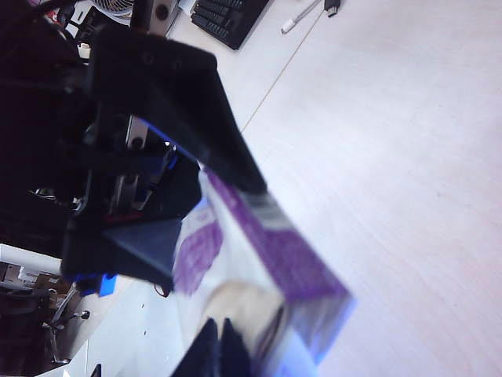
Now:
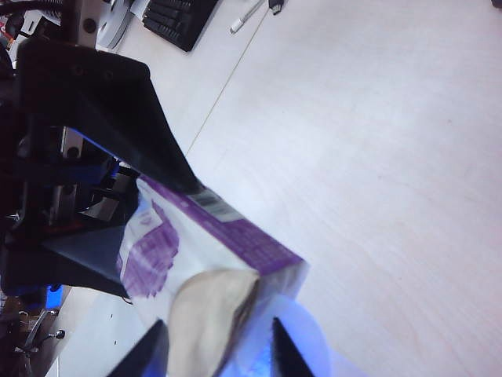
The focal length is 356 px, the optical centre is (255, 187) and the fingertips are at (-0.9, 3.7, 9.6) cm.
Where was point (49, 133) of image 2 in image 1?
[113, 121]
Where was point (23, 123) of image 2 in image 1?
[91, 111]
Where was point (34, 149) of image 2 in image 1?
[100, 137]
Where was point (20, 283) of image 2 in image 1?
[79, 270]
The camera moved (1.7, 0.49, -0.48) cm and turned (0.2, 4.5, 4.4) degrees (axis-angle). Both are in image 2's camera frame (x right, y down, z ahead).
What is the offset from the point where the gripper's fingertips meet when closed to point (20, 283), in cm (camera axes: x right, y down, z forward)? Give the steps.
Same point in image 1: (79, 270)
Lens distortion: small
Without the rotation = (79, 270) rotated by (-0.2, -4.5, -4.4) degrees = (50, 290)
Parallax in x = 50 − 20 = 30 px
Pixels from centre = 50 − 255 = -205 px
Depth = (focal length × move right − pixels from centre × move ahead) ÷ parallax = (356 × 1.7 − (-205) × (-0.48)) ÷ 30 = (605.2 − 98.4) ÷ 30 = 506.8 ÷ 30 = 16.9 cm
Right of the camera = (x − centre x) × depth ÷ focal length = (20 − 255) × 16.9 ÷ 356 = -11.2 cm
Down from the camera = (y − centre y) × depth ÷ focal length = (283 − 187) × 16.9 ÷ 356 = 4.6 cm
From the fingertips = (right, down, depth) − fingertips = (-11.2, 4.6, 16.9) − (-0.9, 3.7, 9.6) = (-10.3, 0.9, 7.3) cm
Between the fingers? no
